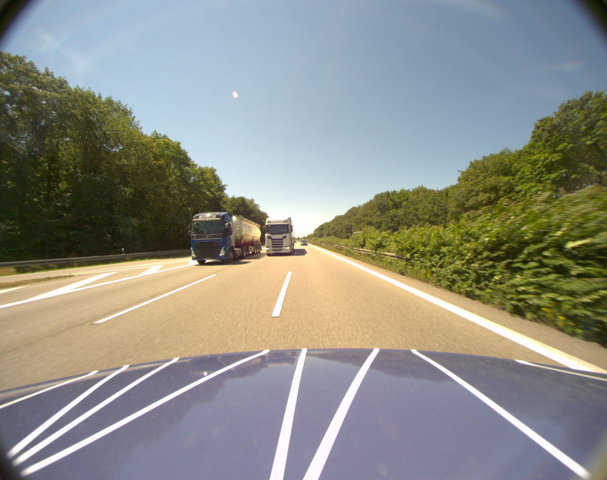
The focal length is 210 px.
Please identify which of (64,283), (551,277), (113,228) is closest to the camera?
(551,277)

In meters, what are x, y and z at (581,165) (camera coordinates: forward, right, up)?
(24.44, 31.76, 8.76)

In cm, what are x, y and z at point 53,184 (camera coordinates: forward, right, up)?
(2670, -3144, 726)

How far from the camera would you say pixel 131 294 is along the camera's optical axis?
716 centimetres

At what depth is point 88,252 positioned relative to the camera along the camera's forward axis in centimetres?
2202

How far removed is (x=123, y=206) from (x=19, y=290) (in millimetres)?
23007

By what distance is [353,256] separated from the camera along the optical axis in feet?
56.9

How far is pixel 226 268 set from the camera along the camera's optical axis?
13.4m

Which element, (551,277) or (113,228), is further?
(113,228)

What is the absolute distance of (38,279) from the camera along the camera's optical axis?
11376 millimetres

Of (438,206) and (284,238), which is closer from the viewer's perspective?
(284,238)

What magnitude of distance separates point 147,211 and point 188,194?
230 inches

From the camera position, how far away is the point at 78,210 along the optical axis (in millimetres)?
21653

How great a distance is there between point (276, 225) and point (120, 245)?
2095 centimetres

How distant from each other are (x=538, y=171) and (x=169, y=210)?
49419mm

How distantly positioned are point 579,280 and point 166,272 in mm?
15803

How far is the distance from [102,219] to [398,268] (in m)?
30.2

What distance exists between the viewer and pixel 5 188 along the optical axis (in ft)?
69.1

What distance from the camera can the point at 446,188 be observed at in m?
71.2

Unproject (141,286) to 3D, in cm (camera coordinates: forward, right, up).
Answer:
(861, -661, -176)

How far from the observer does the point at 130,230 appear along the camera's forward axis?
23.8 metres

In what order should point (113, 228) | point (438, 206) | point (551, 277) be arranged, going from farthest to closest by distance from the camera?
point (438, 206) → point (113, 228) → point (551, 277)

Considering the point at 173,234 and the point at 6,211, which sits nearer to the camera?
the point at 6,211
